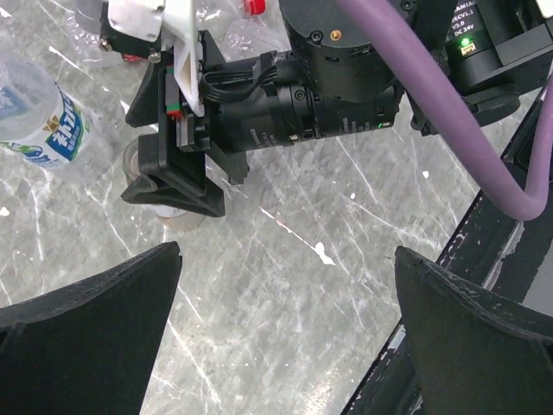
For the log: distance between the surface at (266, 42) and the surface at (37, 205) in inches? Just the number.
13.5
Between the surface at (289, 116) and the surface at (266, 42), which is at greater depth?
surface at (266, 42)
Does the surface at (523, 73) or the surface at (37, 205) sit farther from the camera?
surface at (37, 205)
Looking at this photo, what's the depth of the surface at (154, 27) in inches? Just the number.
6.5
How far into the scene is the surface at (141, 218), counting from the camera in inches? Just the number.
17.3
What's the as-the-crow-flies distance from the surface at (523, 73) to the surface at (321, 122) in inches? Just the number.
4.5
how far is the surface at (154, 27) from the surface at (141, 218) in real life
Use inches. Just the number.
12.1
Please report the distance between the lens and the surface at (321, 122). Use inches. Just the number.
8.8
